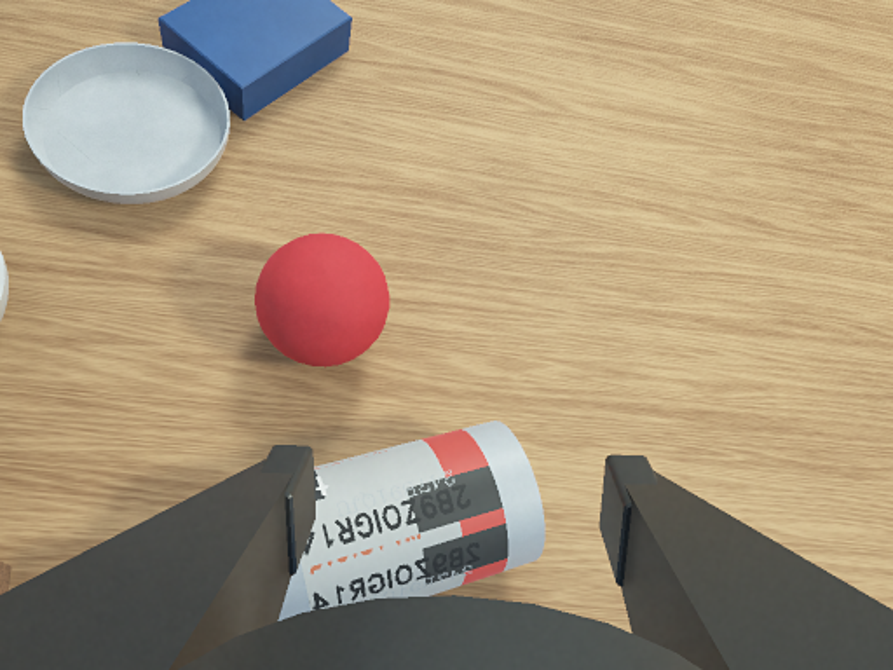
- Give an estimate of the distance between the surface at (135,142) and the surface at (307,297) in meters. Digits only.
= 0.144
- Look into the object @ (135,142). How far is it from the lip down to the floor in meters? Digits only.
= 0.013
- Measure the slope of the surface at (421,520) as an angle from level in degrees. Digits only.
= 11
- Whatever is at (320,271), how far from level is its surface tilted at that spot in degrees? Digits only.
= 7
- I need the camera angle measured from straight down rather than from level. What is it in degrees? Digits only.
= 28
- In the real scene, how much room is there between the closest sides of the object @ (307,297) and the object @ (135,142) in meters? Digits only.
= 0.062
